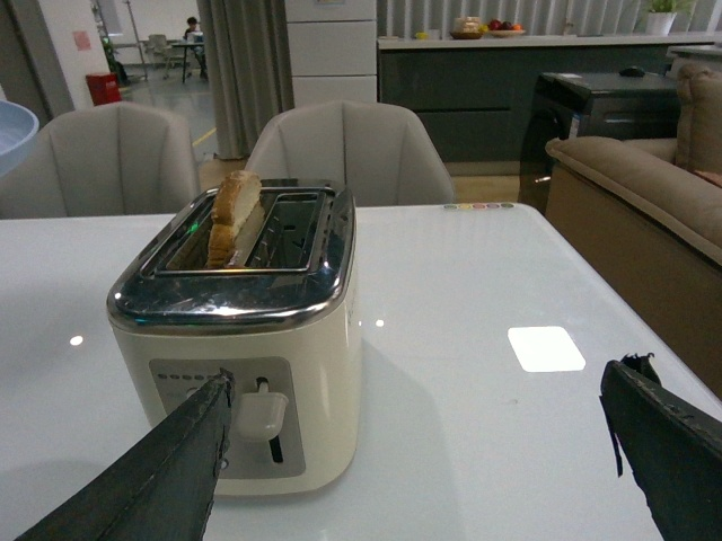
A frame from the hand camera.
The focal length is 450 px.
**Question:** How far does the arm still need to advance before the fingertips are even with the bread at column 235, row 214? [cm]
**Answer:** About 23.1 cm

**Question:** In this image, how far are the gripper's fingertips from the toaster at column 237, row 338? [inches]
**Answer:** About 6.6 in

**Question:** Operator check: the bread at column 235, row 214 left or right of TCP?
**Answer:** Left

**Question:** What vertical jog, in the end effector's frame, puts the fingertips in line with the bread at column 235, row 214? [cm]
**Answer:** Down 5.6 cm

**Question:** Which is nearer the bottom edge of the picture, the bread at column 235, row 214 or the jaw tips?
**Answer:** The jaw tips

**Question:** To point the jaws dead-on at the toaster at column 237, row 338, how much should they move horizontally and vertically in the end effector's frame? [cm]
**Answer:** Left 7.7 cm, down 8.5 cm

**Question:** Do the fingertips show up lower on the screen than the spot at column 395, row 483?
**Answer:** No

